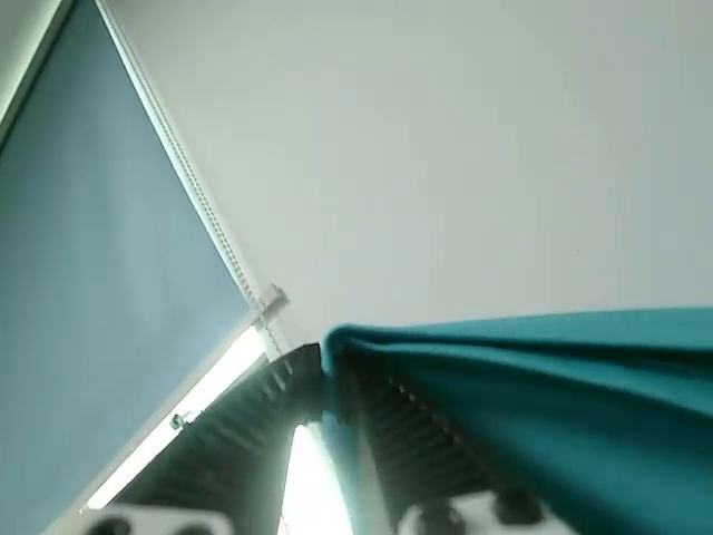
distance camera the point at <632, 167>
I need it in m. 0.522 m
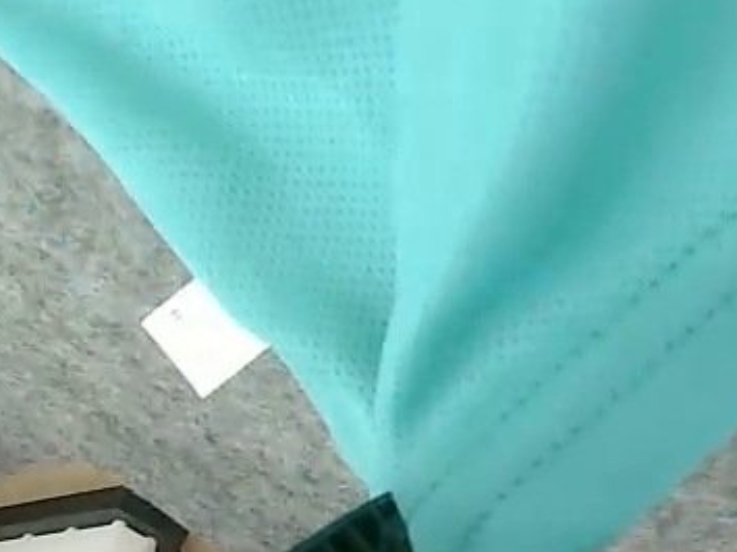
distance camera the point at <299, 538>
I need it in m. 0.193 m
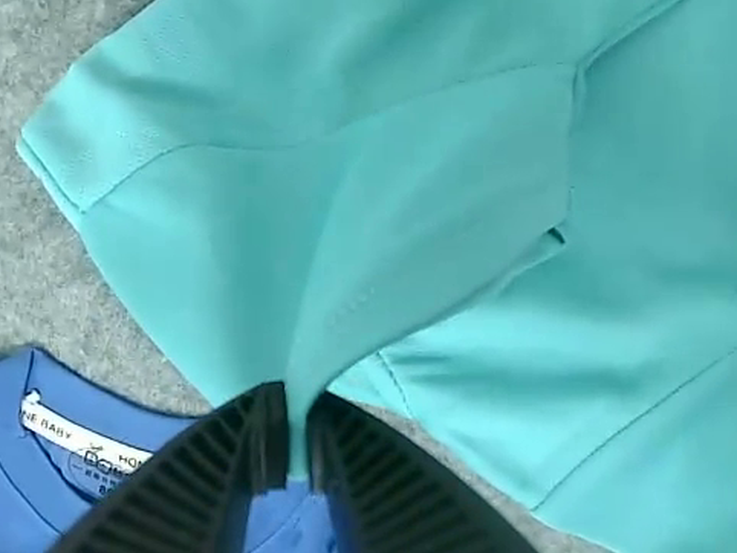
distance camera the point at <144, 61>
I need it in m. 0.205 m
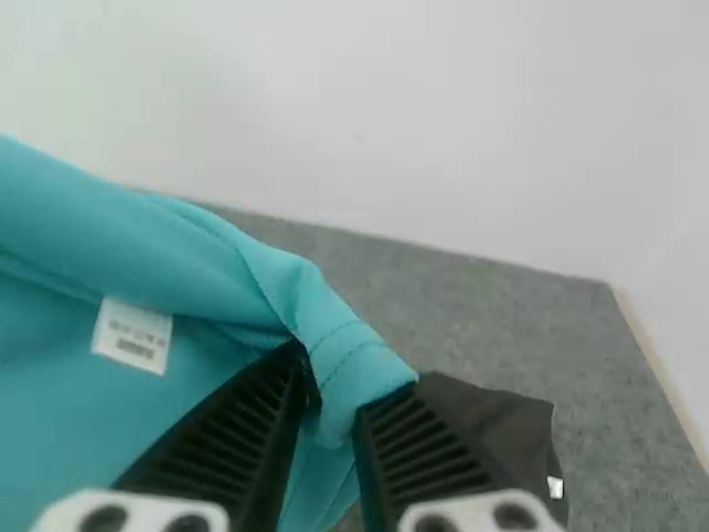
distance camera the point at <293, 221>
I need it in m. 0.614 m
